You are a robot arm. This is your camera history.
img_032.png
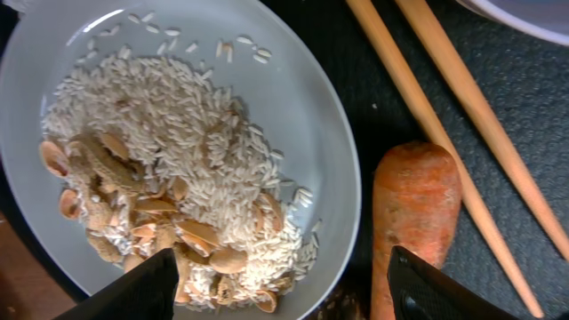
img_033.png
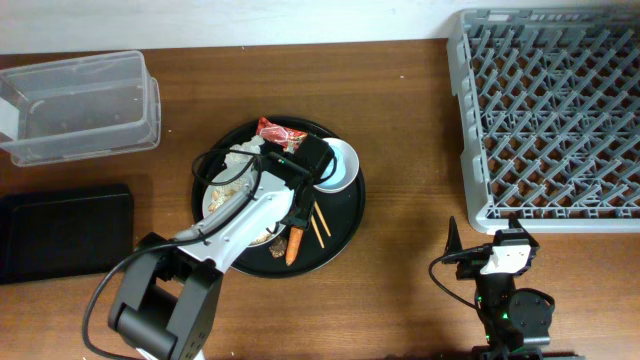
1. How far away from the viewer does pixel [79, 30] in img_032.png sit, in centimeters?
13.7 cm
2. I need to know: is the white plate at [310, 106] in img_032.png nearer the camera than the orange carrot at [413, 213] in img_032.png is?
Nope
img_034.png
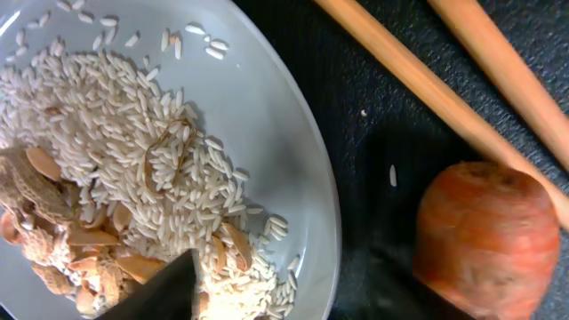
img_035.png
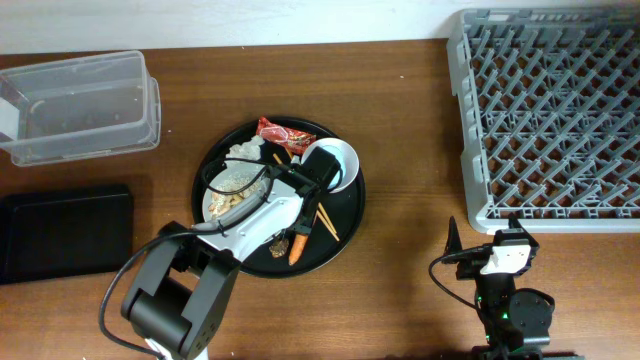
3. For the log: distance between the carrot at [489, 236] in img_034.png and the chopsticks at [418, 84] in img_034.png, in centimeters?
4.3 cm
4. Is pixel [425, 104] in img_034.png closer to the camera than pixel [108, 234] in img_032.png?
Yep
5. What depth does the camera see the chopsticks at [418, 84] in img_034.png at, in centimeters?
8.2 cm
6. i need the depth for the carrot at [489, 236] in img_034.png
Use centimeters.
6.7 cm
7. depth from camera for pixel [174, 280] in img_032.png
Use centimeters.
9.4 cm
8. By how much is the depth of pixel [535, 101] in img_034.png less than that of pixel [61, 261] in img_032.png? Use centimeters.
9.6 cm
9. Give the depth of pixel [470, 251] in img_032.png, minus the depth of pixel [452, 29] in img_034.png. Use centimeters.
5.2 cm
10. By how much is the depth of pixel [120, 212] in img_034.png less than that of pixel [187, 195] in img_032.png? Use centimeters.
2.9 cm
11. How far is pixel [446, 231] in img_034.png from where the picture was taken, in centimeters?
7.4 cm
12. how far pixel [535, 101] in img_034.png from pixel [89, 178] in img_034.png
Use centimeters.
14.4 cm
